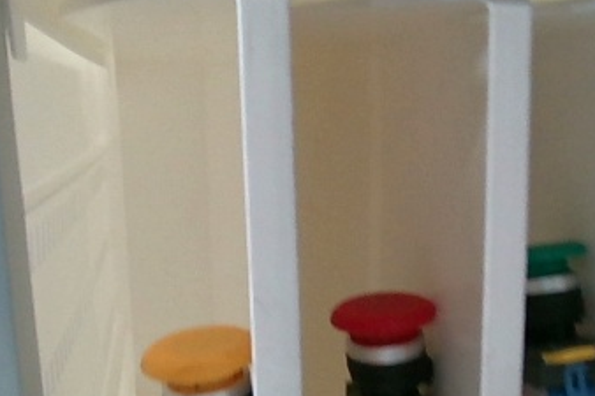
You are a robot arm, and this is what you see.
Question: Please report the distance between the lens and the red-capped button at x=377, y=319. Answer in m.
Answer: 0.245m from the camera.

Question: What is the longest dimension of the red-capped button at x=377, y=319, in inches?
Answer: It measures roughly 1.4in.

